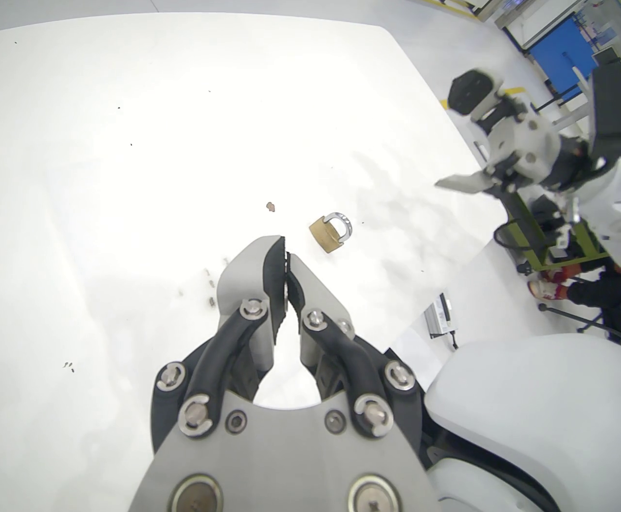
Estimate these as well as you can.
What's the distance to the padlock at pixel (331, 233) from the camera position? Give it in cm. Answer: 29.1 cm
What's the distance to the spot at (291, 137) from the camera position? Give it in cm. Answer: 34.7 cm
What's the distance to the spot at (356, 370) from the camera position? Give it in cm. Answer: 7.0 cm
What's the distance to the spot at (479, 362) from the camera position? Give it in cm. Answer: 29.4 cm
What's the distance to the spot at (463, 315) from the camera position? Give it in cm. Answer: 136.0 cm
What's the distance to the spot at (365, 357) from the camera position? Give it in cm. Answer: 7.5 cm
